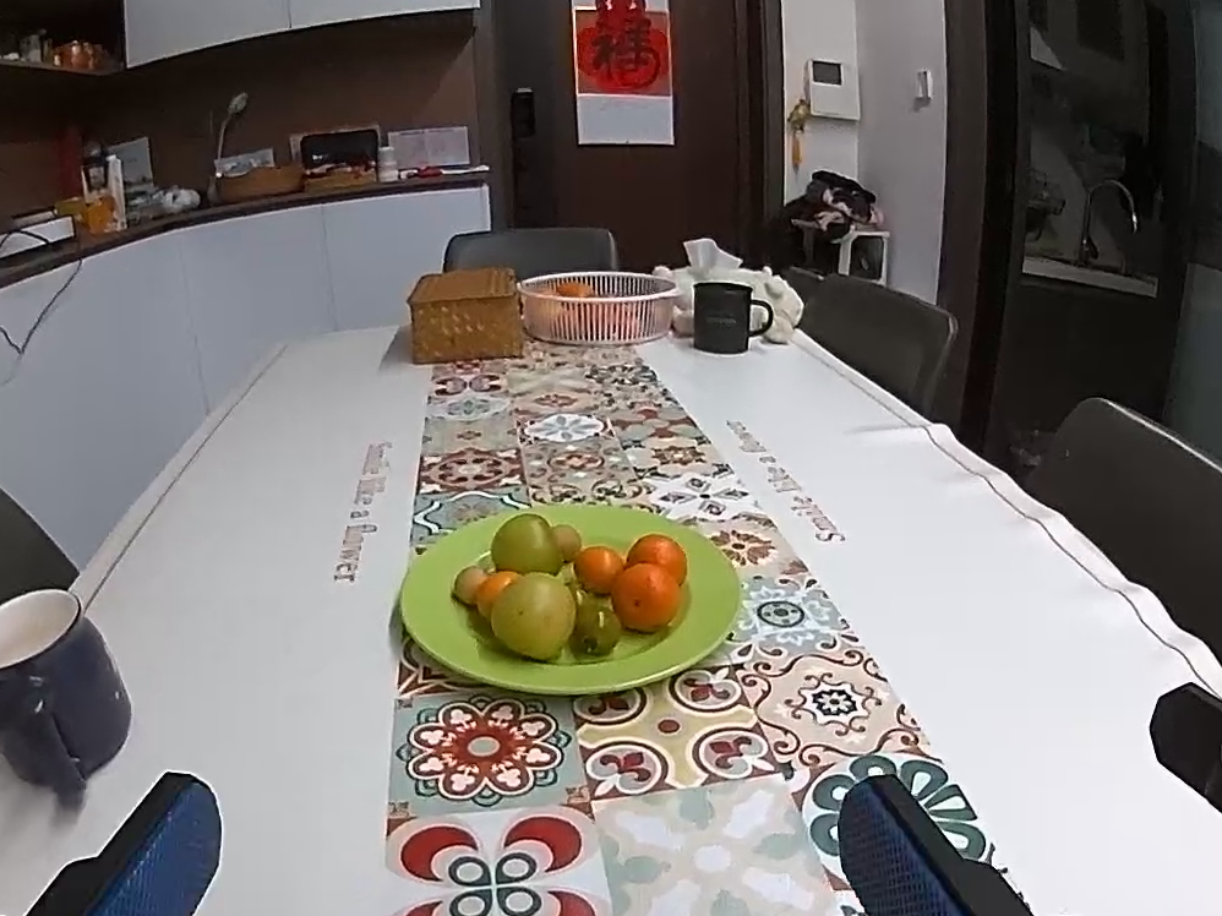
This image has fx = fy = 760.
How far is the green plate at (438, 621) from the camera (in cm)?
48.3
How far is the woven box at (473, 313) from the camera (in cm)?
106.7
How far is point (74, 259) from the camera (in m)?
1.266
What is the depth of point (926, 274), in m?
1.851
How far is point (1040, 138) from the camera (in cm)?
195.6
